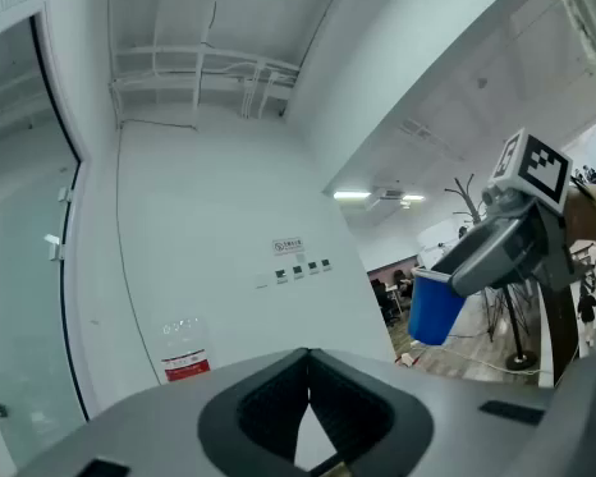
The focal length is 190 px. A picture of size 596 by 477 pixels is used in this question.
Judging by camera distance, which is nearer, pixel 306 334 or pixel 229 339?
pixel 229 339

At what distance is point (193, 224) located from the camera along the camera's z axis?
120.8 cm

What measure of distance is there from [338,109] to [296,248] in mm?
1280

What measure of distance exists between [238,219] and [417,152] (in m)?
4.539

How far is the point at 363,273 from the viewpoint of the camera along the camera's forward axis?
65.47 inches

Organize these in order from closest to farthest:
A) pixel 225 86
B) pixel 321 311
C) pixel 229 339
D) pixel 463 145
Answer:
pixel 229 339, pixel 321 311, pixel 225 86, pixel 463 145

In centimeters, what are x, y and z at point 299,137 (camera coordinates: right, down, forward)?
(2.1, -118.3, 214.1)

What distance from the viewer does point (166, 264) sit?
3.378 feet

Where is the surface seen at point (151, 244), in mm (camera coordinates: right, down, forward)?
(-905, 24, 1032)

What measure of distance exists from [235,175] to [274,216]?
47.3cm

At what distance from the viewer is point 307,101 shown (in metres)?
1.897

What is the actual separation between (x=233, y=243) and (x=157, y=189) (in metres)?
0.679

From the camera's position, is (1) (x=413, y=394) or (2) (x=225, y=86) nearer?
(1) (x=413, y=394)

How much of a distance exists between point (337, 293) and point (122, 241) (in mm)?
1537

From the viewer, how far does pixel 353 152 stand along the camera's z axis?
1.465 m

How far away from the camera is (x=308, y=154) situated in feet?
6.744

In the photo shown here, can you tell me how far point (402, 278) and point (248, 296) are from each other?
222.90 inches

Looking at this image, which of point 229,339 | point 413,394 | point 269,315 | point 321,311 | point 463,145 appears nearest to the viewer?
point 413,394

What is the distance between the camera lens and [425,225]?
6000 mm

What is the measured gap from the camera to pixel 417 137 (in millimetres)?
3439

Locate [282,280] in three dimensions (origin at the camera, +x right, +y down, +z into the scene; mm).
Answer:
(-111, 292, 1307)

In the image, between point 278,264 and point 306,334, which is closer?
point 306,334

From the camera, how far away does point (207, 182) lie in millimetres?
1387
